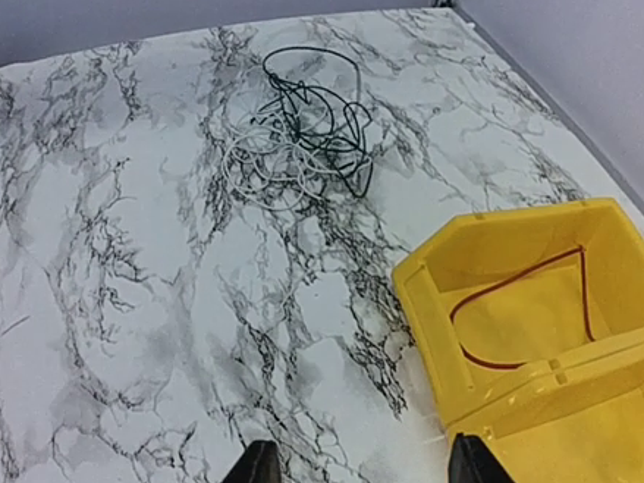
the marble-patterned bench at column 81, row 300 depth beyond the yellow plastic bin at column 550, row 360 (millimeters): 104
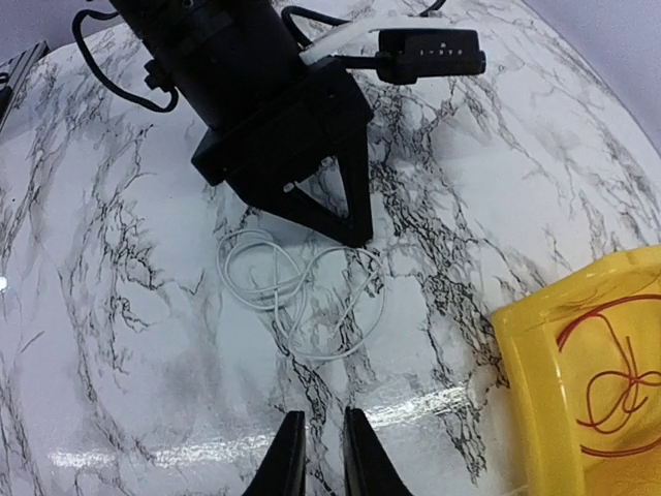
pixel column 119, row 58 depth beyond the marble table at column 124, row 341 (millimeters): 133
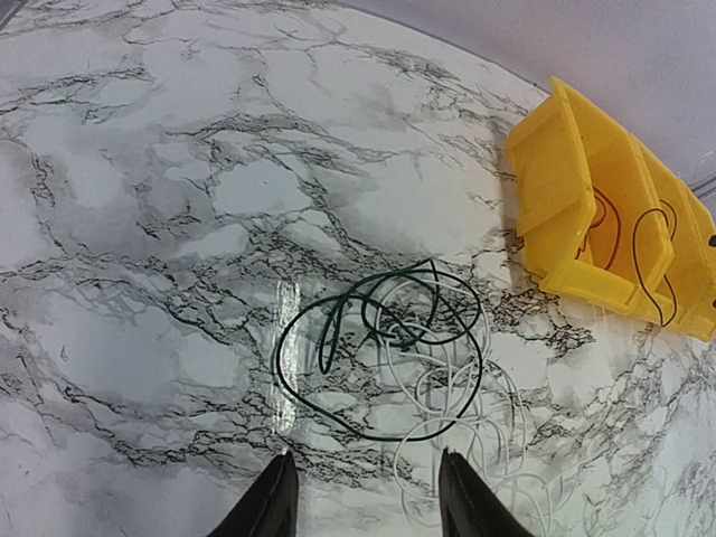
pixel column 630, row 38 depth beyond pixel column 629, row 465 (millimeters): 79
